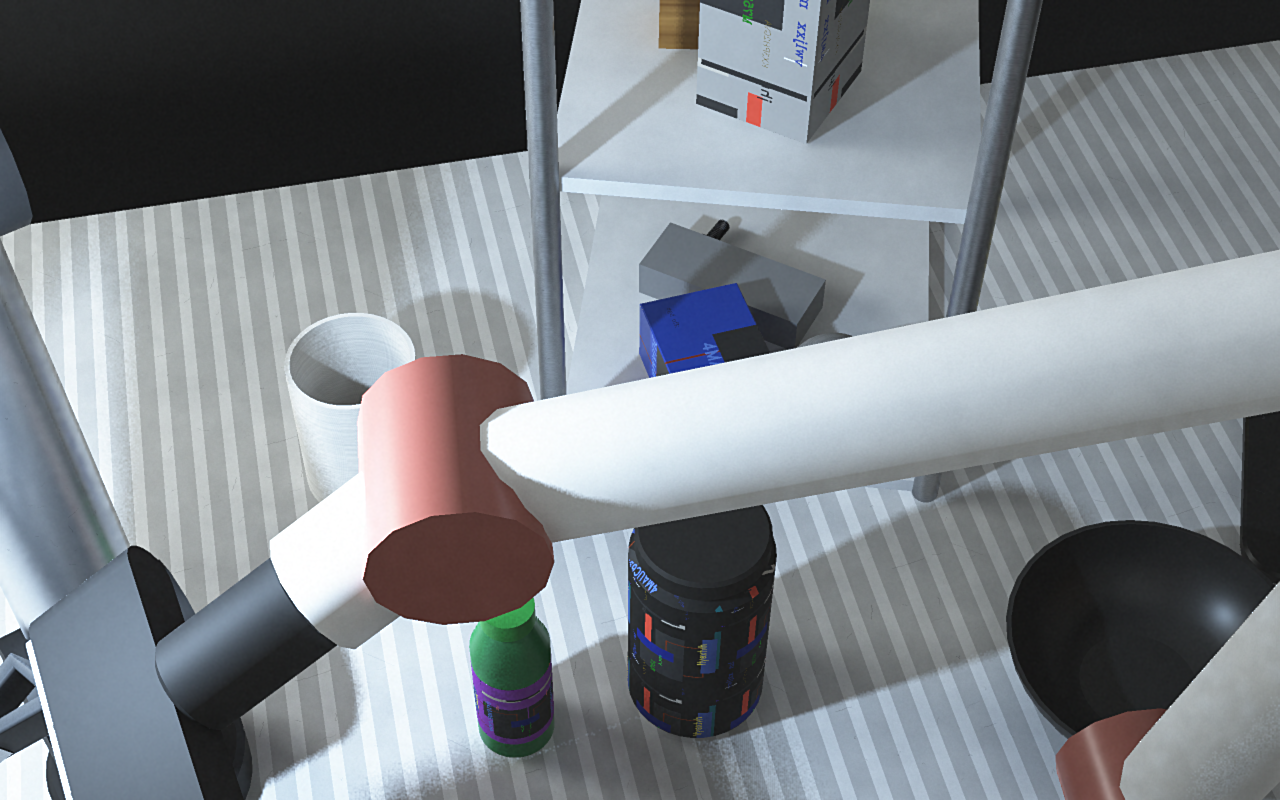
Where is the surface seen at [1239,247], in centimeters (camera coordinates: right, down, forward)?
(43.5, -11.1, 133.0)

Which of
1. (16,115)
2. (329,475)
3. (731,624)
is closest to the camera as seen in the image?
(731,624)

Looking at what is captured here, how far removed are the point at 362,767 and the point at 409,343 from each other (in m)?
0.255

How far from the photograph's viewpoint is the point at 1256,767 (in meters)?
0.789

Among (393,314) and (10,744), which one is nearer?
(10,744)

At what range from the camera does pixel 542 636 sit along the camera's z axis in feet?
3.262

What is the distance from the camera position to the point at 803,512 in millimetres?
1169

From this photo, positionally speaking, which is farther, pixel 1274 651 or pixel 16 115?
pixel 16 115

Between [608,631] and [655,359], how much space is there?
0.623 feet

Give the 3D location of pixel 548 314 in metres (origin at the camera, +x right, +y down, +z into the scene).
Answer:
(-0.054, -0.050, 1.081)

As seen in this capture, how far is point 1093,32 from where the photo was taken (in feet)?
5.174

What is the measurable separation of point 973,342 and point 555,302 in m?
0.461

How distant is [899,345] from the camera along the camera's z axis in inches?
25.85

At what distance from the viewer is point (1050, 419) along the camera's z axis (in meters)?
0.639

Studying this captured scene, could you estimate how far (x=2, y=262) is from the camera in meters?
0.820

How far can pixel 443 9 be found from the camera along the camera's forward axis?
1.405m

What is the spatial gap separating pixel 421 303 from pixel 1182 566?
0.540 metres
